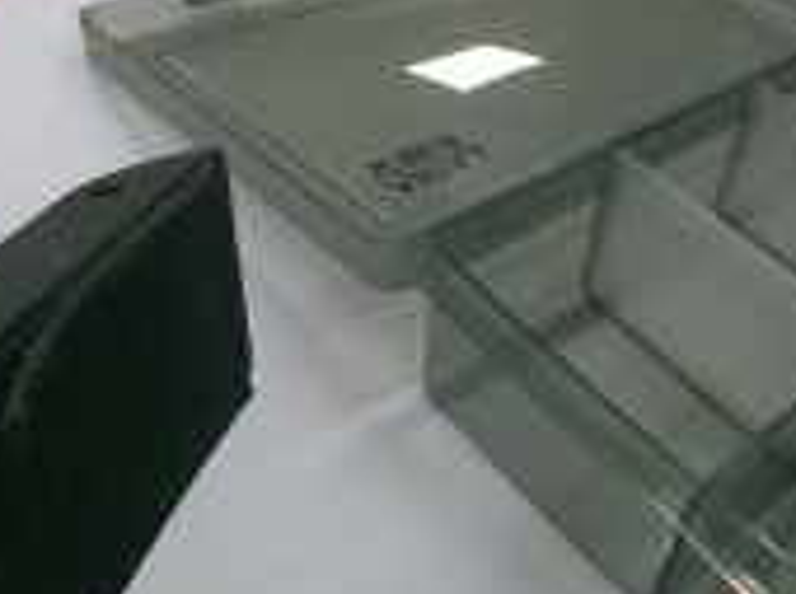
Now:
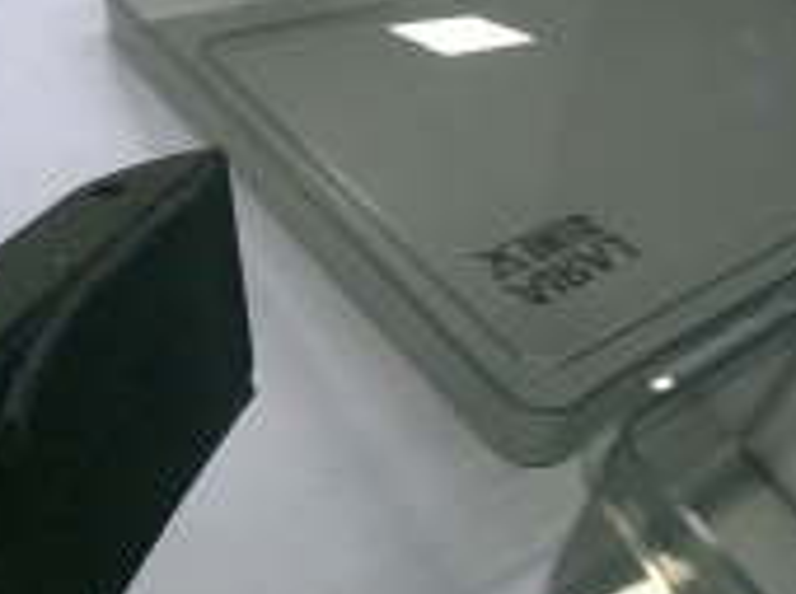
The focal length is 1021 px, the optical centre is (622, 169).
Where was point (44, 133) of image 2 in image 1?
[42, 126]
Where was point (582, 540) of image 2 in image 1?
[436, 339]
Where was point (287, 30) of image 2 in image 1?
[226, 36]
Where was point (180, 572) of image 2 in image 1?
hidden
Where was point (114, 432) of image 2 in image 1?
on the gripper
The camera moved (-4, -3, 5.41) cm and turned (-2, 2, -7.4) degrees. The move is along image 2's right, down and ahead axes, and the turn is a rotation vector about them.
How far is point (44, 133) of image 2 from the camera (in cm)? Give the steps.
Match in image 1: (42, 126)
Lens distortion: small
Corrected for the turn = (42, 126) rotated by (2, -2, 7.4) degrees = (5, 10)
Disparity in y = 10 - 133 = -123 px
Pixels from centre = 10 - 169 = -159 px
Depth = (focal length * move down - pixels from centre * move ahead) / disparity = (1021 * (-3) - (-159) * 5.41) / (-123) = (-3063 - (-860.19)) / (-123) = -2202.81 / (-123) = 17.9 cm
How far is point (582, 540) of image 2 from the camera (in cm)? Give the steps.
Match in image 1: (436, 339)
Lens distortion: small
Corrected for the turn = (436, 339) rotated by (2, -2, 7.4) degrees = (382, 276)
Disparity in y = 276 - 540 = -264 px
Pixels from centre = 276 - 169 = 107 px
Depth = (focal length * move down - pixels from centre * move ahead) / disparity = (1021 * (-3) - 107 * 5.41) / (-264) = (-3063 - 578.87) / (-264) = -3641.87 / (-264) = 13.8 cm
